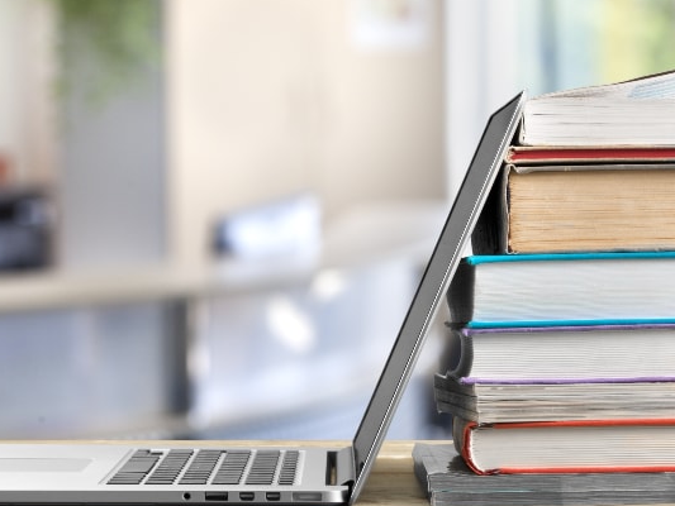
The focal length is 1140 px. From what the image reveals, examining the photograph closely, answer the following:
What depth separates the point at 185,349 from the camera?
3.21 meters

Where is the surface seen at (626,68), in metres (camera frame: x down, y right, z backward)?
(-0.73, 1.14, -4.50)

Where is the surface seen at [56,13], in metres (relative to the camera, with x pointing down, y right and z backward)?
(-1.27, -1.49, -6.12)

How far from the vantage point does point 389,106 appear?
6325 millimetres

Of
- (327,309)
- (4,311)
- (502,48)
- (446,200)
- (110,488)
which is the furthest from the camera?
(446,200)

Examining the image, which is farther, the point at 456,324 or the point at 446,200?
the point at 446,200

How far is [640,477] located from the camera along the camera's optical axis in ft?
2.37

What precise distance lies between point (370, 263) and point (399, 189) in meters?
2.78

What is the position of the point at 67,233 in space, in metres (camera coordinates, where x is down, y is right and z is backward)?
(-0.11, -1.48, -6.32)

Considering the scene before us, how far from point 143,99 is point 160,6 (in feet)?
1.67

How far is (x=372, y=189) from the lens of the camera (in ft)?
20.9

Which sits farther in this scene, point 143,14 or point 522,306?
point 143,14

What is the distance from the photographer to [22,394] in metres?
2.96

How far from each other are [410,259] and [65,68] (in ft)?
9.75

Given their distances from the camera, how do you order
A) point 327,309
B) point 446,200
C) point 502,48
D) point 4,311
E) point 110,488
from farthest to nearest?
1. point 446,200
2. point 502,48
3. point 327,309
4. point 4,311
5. point 110,488

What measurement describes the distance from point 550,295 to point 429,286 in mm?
77

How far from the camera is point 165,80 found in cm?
610

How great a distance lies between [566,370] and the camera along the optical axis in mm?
719

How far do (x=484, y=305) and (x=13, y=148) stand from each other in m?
6.23

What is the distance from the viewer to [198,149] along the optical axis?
244 inches

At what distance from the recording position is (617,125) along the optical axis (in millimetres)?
730

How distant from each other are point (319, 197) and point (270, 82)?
686mm
